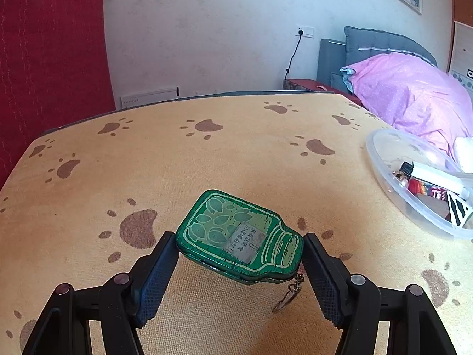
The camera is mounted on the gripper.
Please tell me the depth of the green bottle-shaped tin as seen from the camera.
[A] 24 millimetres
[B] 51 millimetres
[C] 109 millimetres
C
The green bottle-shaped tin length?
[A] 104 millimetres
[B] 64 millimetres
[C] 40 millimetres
B
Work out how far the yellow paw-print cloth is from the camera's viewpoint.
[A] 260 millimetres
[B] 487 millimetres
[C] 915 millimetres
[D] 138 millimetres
A
